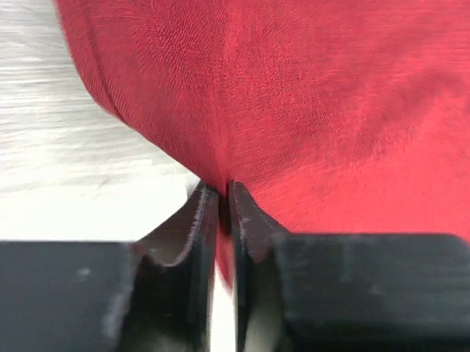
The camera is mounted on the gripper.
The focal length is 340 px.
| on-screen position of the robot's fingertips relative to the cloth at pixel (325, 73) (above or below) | Below. |
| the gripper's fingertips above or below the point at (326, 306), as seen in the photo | Above. |
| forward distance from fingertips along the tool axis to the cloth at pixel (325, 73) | 9.5 cm. |
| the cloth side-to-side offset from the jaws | Right 6.6 cm. |
